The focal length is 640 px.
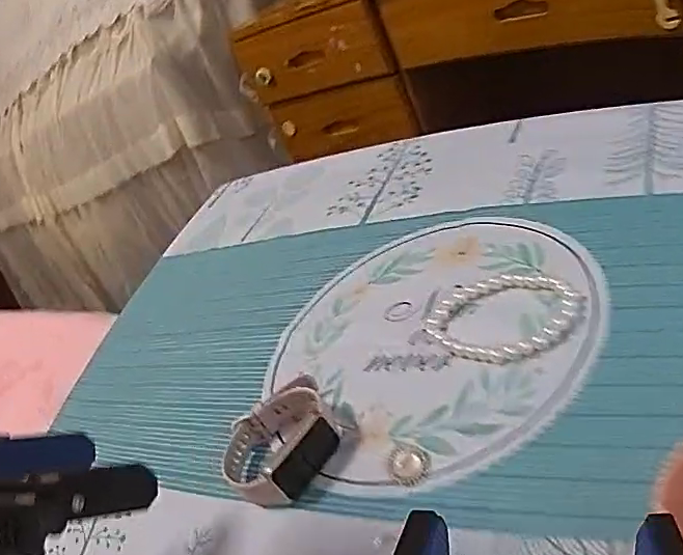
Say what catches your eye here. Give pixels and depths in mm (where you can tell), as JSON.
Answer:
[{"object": "pale-strapped watch", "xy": [283, 448], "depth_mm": 298}, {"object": "pearl bracelet", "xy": [512, 318]}]

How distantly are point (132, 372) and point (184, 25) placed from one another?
3.483 ft

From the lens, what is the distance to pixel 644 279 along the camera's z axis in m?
0.304

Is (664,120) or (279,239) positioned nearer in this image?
(664,120)

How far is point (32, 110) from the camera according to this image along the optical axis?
5.361 feet

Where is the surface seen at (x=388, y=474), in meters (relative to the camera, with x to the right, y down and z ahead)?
(0.020, 0.091, 0.285)

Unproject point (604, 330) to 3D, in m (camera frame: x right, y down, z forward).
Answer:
(0.128, 0.025, 0.290)

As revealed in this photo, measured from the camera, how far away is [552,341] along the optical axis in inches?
11.82

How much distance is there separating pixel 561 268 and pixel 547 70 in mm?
729

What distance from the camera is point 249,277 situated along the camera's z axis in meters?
0.498

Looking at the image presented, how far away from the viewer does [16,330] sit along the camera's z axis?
1.102 metres

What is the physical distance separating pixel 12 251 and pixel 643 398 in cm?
229.8

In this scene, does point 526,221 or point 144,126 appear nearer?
point 526,221

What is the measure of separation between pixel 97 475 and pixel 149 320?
31.9 cm

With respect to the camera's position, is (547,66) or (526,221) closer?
(526,221)

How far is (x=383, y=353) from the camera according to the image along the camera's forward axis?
0.353m

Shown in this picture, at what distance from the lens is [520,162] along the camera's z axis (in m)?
0.452

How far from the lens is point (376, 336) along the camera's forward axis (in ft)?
1.204
